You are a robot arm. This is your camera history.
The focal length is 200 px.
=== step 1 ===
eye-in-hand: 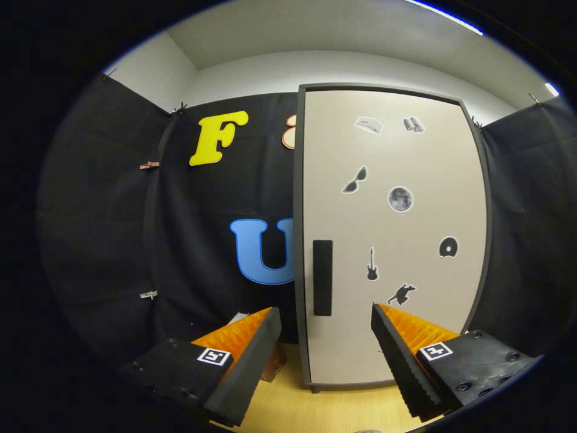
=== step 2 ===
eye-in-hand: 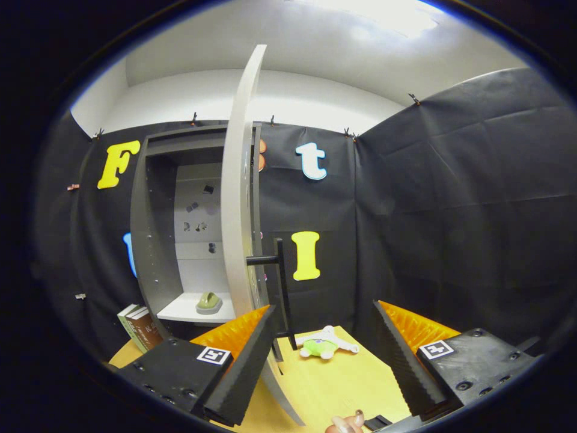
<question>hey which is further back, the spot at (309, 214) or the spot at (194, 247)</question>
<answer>The spot at (309, 214)</answer>
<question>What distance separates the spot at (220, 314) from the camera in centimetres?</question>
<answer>51.4 centimetres</answer>
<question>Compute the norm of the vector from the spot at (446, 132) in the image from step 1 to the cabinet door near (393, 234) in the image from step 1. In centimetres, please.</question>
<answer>26.0 centimetres</answer>
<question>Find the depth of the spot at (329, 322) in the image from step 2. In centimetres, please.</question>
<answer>108.0 centimetres</answer>
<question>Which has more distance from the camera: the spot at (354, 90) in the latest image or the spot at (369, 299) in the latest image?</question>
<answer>The spot at (354, 90) in the latest image</answer>
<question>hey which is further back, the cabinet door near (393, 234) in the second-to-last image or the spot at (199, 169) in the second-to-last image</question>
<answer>The spot at (199, 169) in the second-to-last image</answer>
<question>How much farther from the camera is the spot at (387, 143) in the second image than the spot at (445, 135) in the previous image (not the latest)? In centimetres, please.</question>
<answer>69.8 centimetres</answer>
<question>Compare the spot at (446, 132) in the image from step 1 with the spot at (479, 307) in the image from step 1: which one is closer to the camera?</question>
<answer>The spot at (446, 132) in the image from step 1</answer>
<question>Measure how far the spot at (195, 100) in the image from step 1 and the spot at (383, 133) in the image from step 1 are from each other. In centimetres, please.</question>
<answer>128.1 centimetres</answer>
